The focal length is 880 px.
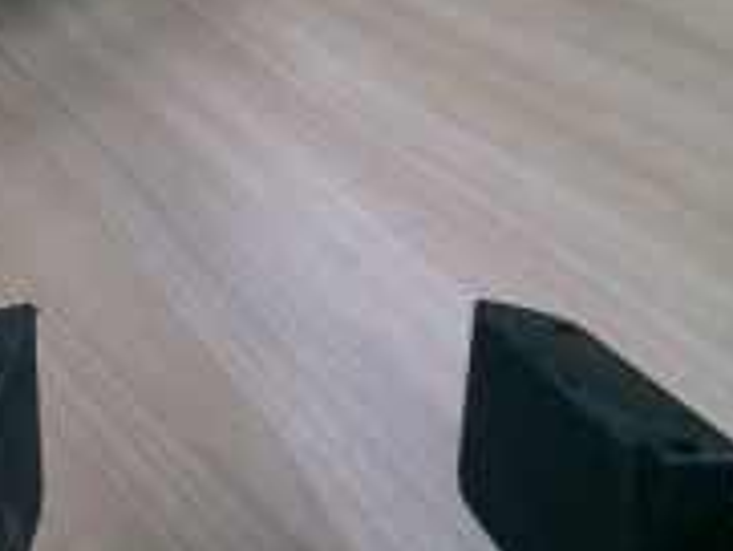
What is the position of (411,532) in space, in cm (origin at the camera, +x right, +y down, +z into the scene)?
(0.6, 3.8, 13.2)

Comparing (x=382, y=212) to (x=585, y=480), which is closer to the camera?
(x=585, y=480)

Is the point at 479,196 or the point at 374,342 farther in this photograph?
the point at 479,196

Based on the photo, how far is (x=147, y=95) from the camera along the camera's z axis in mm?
174

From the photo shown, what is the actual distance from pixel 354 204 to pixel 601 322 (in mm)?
47

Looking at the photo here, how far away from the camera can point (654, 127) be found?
0.624 feet

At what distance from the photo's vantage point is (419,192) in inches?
6.72

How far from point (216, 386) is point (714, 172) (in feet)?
0.350

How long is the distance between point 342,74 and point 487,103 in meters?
0.030

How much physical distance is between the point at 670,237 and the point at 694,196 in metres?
0.012

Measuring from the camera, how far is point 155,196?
16.0 cm

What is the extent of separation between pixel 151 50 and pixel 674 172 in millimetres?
106

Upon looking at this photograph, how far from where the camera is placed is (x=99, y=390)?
135mm

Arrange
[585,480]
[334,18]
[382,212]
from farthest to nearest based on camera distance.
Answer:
1. [334,18]
2. [382,212]
3. [585,480]

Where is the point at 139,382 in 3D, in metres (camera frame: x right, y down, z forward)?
(-0.036, 0.017, 0.138)

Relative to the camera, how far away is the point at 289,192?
166 millimetres

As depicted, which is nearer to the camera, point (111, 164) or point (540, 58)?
point (111, 164)

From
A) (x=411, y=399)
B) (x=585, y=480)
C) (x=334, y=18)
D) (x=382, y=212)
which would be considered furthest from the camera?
(x=334, y=18)

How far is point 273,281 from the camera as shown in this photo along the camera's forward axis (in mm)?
153

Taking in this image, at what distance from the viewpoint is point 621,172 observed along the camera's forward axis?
0.181 meters

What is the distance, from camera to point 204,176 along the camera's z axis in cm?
16.5

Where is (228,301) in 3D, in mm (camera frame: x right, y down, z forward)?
(-24, 4, 149)

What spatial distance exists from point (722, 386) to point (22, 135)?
0.430 feet
